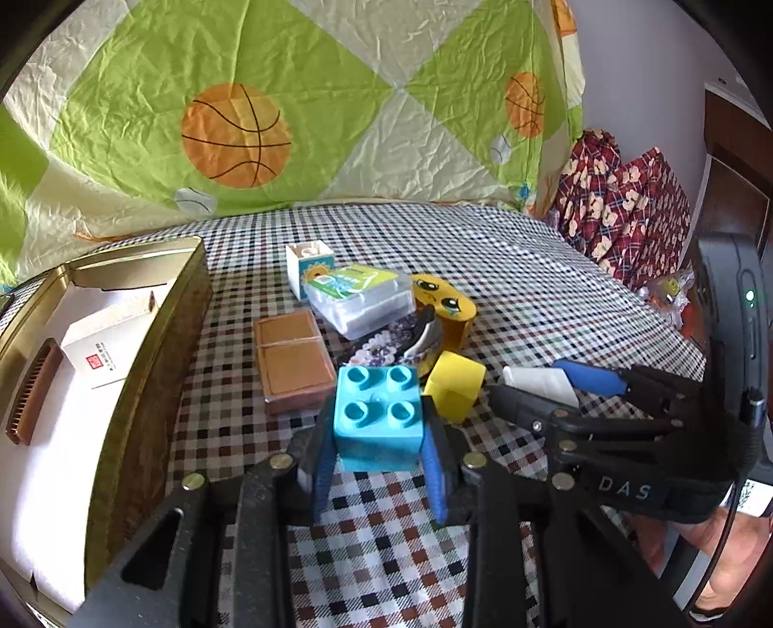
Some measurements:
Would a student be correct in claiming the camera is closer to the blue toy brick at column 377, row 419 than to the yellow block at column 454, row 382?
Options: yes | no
yes
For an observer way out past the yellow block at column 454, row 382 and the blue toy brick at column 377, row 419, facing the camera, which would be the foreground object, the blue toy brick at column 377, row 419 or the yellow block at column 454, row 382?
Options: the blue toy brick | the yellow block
the yellow block
